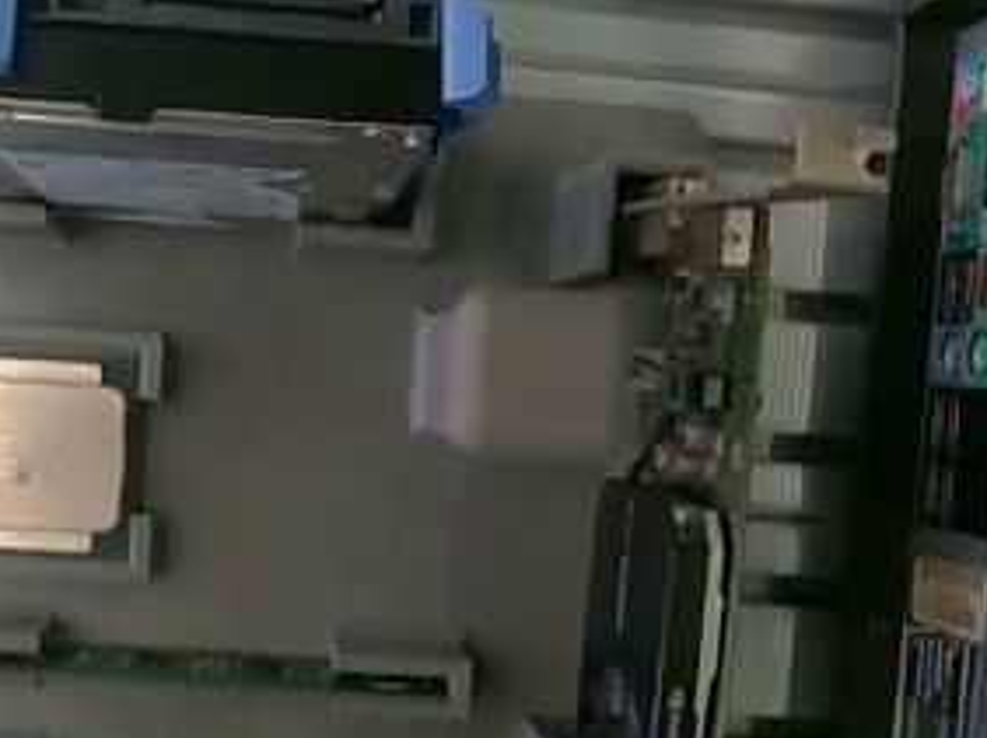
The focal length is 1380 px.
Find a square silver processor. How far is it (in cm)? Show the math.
Pixel: (40, 421)
Endpoints: (40, 362), (40, 550)
Size in the image = 550 - 362 = 188 px
True size ≈ 4.9 cm
Distance = focal length × true size / size in the image = 1380 × 4.9 / 188 = 36.0 cm
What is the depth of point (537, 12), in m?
0.379
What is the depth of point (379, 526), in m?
0.372
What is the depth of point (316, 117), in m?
0.222
